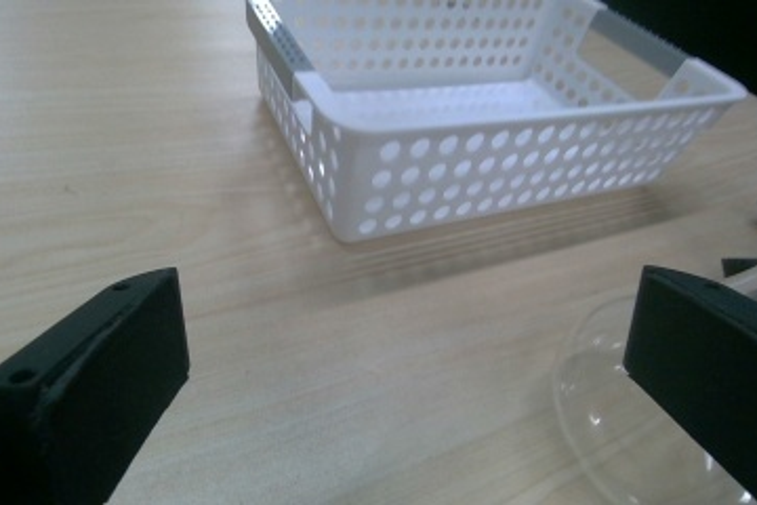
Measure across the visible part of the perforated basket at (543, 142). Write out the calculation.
Physical size: about 25.7 cm
Edges: (276, 120), (713, 120)
Apparent size = 713 - 276 = 437 px
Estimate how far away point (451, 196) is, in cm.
22.6
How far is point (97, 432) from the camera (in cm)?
6.3
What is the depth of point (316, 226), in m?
0.24
